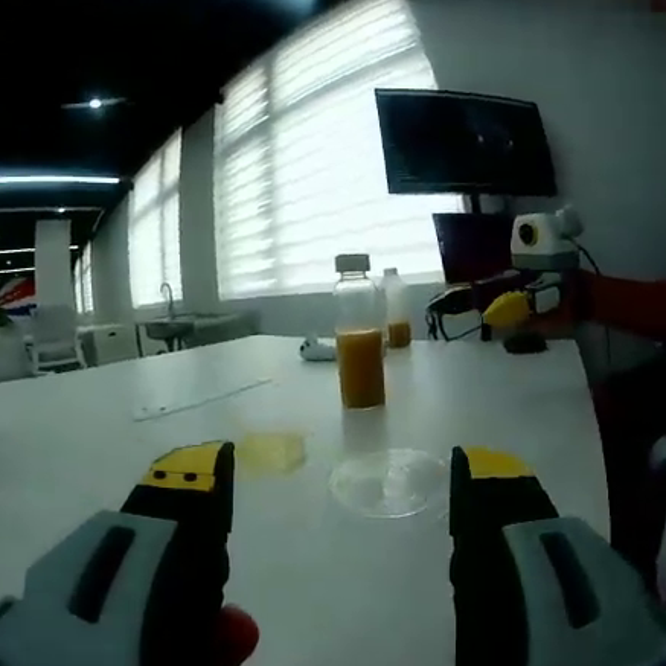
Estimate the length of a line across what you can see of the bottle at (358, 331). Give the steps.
Actual size ≈ 6.3 cm
Endpoints: (337, 332), (381, 330)
Size in the image = sqrt((381 - 337)^2 + (332 - 330)^2) = 44 px
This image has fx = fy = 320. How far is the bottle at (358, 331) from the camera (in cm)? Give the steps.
Depth = focal length * actual size / size in the image = 320 * 6.3 / 44 = 45.8 cm
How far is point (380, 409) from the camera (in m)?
0.443
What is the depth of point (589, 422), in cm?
26.7
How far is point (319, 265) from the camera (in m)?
1.723
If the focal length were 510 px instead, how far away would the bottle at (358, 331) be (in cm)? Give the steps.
Depth = focal length * actual size / size in the image = 510 * 6.3 / 44 = 73.0 cm
